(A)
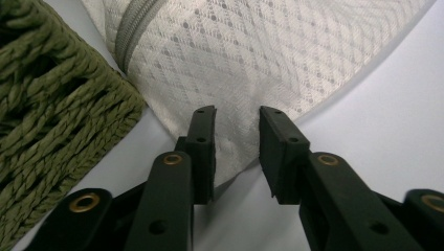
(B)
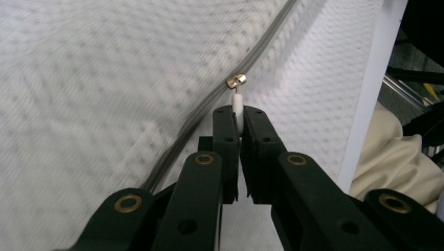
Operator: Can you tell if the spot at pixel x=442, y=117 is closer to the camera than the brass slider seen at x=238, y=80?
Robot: No
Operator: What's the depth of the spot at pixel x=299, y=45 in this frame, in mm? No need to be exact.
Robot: 165 millimeters
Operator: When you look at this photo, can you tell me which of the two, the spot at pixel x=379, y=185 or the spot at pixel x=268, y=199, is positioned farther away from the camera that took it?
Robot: The spot at pixel x=379, y=185
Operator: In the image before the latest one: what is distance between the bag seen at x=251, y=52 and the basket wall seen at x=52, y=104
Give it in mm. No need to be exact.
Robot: 75 millimeters
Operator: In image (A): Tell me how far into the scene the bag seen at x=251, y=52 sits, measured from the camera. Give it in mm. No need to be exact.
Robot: 97 millimeters
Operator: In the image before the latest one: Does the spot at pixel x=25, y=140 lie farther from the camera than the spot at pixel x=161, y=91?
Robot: No
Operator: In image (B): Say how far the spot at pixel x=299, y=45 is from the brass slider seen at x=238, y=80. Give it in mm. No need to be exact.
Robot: 72 millimeters
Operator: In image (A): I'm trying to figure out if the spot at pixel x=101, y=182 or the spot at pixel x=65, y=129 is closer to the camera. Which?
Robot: The spot at pixel x=65, y=129
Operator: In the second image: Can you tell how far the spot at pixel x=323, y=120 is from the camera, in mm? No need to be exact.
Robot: 147 millimeters
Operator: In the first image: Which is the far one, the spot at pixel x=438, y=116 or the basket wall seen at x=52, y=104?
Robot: The spot at pixel x=438, y=116
